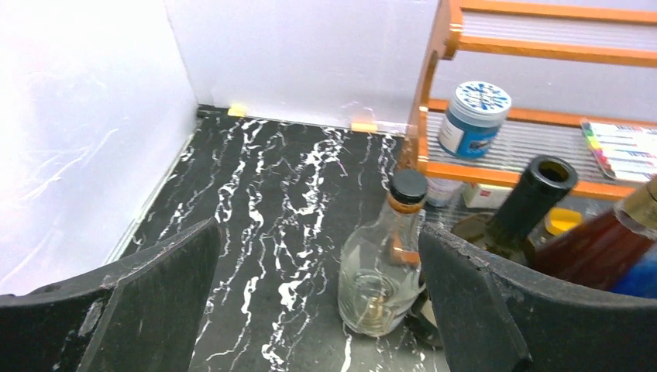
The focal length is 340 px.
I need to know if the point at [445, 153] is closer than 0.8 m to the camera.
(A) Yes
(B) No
(A)

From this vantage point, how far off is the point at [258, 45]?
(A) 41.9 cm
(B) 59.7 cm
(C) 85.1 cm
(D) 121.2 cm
(B)

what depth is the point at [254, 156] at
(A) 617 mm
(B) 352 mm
(A)

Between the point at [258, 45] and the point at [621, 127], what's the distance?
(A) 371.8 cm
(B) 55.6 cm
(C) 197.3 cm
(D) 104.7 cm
(B)

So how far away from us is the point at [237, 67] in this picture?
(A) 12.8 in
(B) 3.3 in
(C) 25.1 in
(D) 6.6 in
(C)

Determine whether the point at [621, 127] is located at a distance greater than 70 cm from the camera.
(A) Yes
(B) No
(B)

